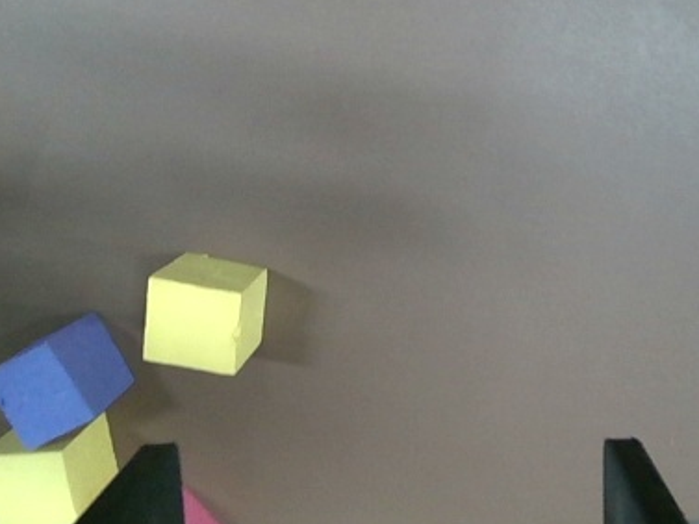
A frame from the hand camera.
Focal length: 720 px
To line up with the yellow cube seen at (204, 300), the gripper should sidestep left.
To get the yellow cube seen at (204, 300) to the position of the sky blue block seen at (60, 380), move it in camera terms 0.106 m left, 0.058 m down and 0.020 m forward.
